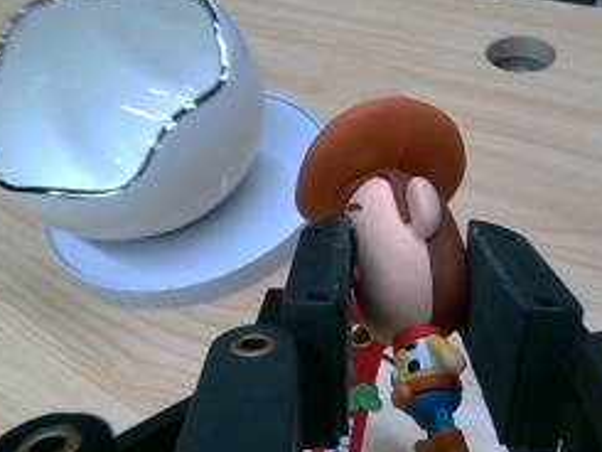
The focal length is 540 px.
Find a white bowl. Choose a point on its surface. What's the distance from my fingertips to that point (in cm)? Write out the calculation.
Where the fingertips would meet: pixel (407, 276), depth ≈ 11.2 cm
White bowl: pixel (111, 104), depth ≈ 30.5 cm
Ahead = object depth - fingertip depth = 30.5 - 11.2 = 19.3 cm
Right of the fingertips ≈ -15.4 cm
Down from the fingertips ≈ -8.7 cm
Total distance = sqrt(ahead^2 + right^2 + down^2) = sqrt(19.3^2 + (-15.4)^2 + (-8.7)^2) = 26.2 cm
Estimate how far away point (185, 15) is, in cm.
26.2
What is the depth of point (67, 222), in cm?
23.6
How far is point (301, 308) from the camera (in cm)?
7.5
